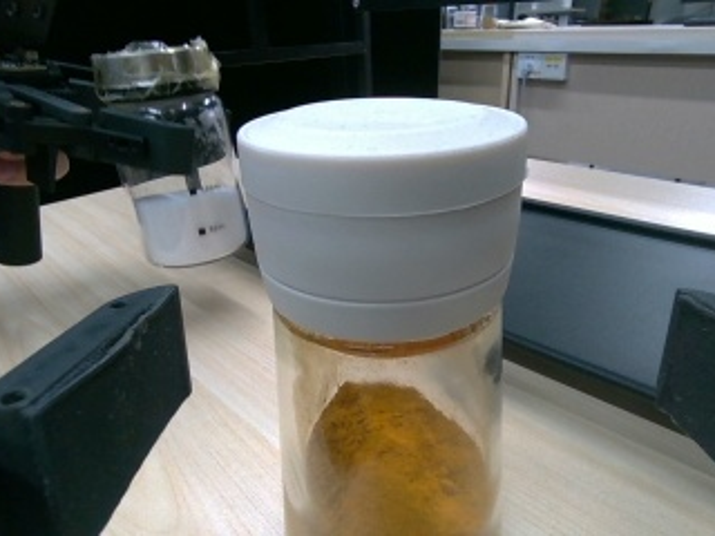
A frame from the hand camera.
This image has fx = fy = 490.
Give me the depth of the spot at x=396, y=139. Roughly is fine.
8 centimetres
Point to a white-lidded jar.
x=383, y=213
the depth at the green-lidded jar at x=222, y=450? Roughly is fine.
Green-lidded jar not found
